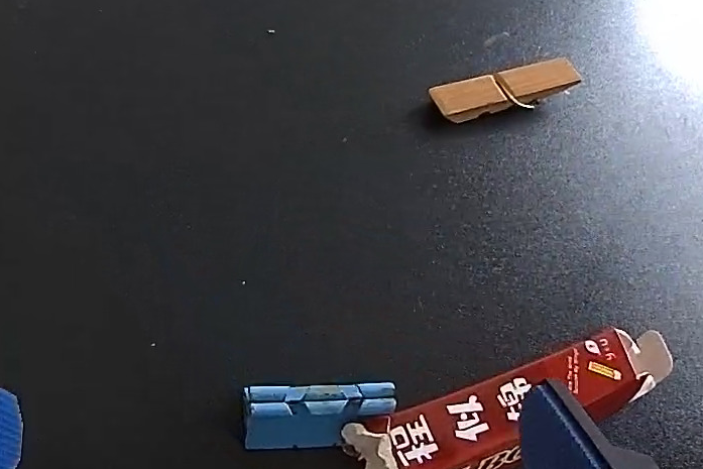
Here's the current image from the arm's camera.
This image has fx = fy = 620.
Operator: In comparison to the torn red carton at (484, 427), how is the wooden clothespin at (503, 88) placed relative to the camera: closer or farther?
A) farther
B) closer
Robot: A
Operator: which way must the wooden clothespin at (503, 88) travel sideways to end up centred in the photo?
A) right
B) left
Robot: B
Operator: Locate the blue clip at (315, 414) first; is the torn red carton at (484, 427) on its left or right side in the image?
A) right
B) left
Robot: A
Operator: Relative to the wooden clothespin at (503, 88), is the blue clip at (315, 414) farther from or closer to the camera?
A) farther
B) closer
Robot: B
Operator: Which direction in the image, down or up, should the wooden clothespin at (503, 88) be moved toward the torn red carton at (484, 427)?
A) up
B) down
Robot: B
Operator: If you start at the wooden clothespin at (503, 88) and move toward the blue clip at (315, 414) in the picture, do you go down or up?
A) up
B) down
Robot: B
